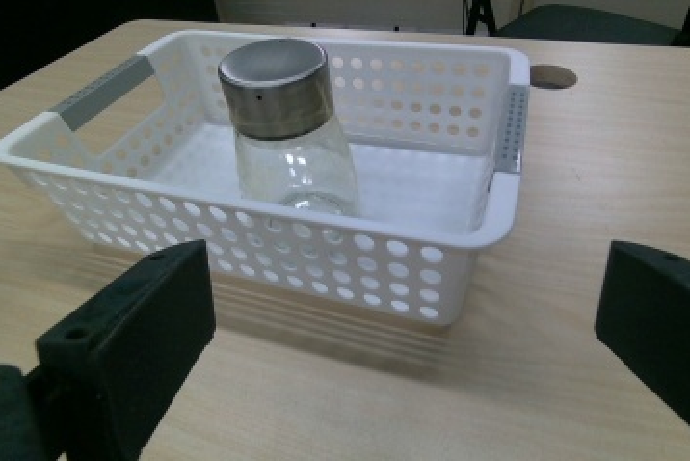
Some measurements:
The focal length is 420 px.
true width of the dull metal lid - 4.6 centimetres
range to the white perforated basket - 17.3 centimetres
Euclidean distance the dull metal lid seen at (286,122) to the white perforated basket seen at (459,278) - 10.2 centimetres
